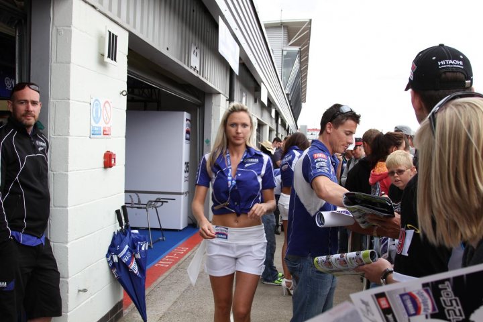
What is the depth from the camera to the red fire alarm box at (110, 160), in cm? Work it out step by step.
Edge pixels: (108, 150), (108, 168)
Physical size across the line of sight ≈ 16.5 cm
Size in pixels = 168 - 150 = 18 px
Focal length ≈ 380 px
Distance = focal length · physical size / size in pixels = 380 · 16.5 / 18 = 348.3 cm
